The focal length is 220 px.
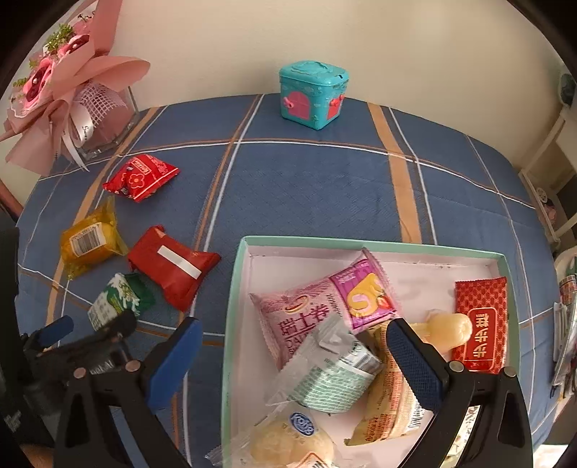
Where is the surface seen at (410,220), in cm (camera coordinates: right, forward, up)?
(12.8, 21.5, 3.6)

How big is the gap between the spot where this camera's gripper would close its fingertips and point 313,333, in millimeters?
17

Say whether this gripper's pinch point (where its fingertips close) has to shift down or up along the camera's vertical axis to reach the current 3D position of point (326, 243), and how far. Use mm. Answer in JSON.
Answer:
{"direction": "up", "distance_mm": 45}

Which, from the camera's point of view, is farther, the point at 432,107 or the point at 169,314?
the point at 432,107

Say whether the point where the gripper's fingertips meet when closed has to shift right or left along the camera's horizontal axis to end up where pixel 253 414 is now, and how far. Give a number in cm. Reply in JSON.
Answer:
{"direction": "left", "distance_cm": 3.1}

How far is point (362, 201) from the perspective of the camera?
8.66 inches

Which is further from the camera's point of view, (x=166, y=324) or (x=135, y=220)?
(x=135, y=220)

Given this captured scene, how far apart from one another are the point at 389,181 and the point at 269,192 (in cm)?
14.0

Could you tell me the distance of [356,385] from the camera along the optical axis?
123 millimetres

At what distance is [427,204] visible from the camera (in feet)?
0.739

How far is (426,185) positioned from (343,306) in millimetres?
209

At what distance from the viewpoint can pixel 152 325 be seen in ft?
0.536

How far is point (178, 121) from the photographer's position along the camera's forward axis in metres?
0.287

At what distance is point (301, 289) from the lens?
15.3 cm

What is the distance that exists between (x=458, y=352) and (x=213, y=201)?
0.931ft

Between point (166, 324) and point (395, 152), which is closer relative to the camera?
point (166, 324)

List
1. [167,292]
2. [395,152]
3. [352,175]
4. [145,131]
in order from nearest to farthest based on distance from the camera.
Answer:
1. [167,292]
2. [352,175]
3. [395,152]
4. [145,131]

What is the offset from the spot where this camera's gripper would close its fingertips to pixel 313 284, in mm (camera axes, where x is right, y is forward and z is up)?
(14, 24, 15)

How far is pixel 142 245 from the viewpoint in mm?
170

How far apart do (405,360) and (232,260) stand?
0.157 m

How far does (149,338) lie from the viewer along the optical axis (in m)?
0.158

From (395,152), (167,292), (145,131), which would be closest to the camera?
(167,292)

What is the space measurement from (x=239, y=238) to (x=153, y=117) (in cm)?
34.7

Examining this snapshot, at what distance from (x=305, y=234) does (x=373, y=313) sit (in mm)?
94

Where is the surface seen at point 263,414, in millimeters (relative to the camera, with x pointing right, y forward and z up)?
(-23, 138, -124)

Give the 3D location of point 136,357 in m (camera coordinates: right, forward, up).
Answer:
(-0.143, 0.149, -0.095)

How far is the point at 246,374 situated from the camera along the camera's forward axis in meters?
0.151
